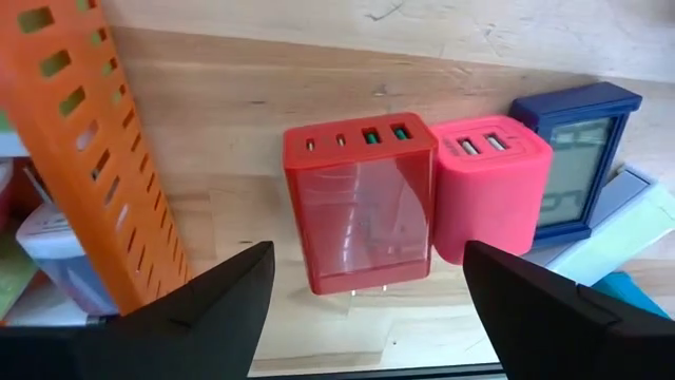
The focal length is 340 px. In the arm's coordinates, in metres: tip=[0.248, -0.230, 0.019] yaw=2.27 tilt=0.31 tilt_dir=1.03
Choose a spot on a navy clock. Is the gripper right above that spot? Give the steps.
Navy clock: pixel (575, 149)
Going straight down, the gripper lands at: (370, 246)
Offset right in the picture ≈ 0.073 m
Offset up in the picture ≈ 0.023 m
Picture right, in the arm's axes = (cos(yaw), sin(yaw)) = (cos(2.27), sin(2.27)) = (-0.644, 0.765)
Picture up, in the arm's axes = (-sin(yaw), cos(yaw)) = (-0.765, -0.644)
Move = offset right × picture right + offset up × picture up = 0.073 × (-0.644, 0.765) + 0.023 × (-0.765, -0.644) = (-0.065, 0.041) m
Target = tip + move = (0.248, -0.230) + (-0.065, 0.041) = (0.183, -0.189) m
Distance to move = √((-0.065)² + 0.041²) = 0.077 m
Lined up (within 0.02 m)? 0.077 ≥ 0.02, so no
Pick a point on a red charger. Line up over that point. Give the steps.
Red charger: pixel (359, 201)
Going straight down, the gripper lands at: (370, 246)
Offset right in the picture ≈ -0.004 m
Offset up in the picture ≈ 0.017 m
Picture right, in the arm's axes = (cos(yaw), sin(yaw)) = (cos(2.27), sin(2.27)) = (-0.644, 0.765)
Picture up, in the arm's axes = (-sin(yaw), cos(yaw)) = (-0.765, -0.644)
Move = offset right × picture right + offset up × picture up = -0.004 × (-0.644, 0.765) + 0.017 × (-0.765, -0.644) = (-0.010, -0.014) m
Target = tip + move = (0.248, -0.230) + (-0.010, -0.014) = (0.238, -0.244) m
Distance to move = √((-0.010)² + (-0.014)²) = 0.017 m
Lined up before moving (within 0.02 m)? 0.017 < 0.02, so yes
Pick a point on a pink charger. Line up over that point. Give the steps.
Pink charger: pixel (493, 188)
Going straight down, the gripper lands at: (370, 246)
Offset right in the picture ≈ 0.035 m
Offset up in the picture ≈ 0.023 m
Picture right, in the arm's axes = (cos(yaw), sin(yaw)) = (cos(2.27), sin(2.27)) = (-0.644, 0.765)
Picture up, in the arm's axes = (-sin(yaw), cos(yaw)) = (-0.765, -0.644)
Move = offset right × picture right + offset up × picture up = 0.035 × (-0.644, 0.765) + 0.023 × (-0.765, -0.644) = (-0.040, 0.012) m
Target = tip + move = (0.248, -0.230) + (-0.040, 0.012) = (0.208, -0.218) m
Distance to move = √((-0.040)² + 0.012²) = 0.042 m
Lined up before moving (within 0.02 m)? 0.042 ≥ 0.02, so no
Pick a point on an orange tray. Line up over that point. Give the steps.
Orange tray: pixel (90, 158)
Going straight down, the gripper lands at: (370, 246)
Offset right in the picture ≈ -0.063 m
Offset up in the picture ≈ 0.045 m
Picture right, in the arm's axes = (cos(yaw), sin(yaw)) = (cos(2.27), sin(2.27)) = (-0.644, 0.765)
Picture up, in the arm's axes = (-sin(yaw), cos(yaw)) = (-0.765, -0.644)
Move = offset right × picture right + offset up × picture up = -0.063 × (-0.644, 0.765) + 0.045 × (-0.765, -0.644) = (0.006, -0.077) m
Target = tip + move = (0.248, -0.230) + (0.006, -0.077) = (0.254, -0.307) m
Distance to move = √(0.006² + (-0.077)²) = 0.077 m
Lined up before moving (within 0.02 m)? 0.077 ≥ 0.02, so no
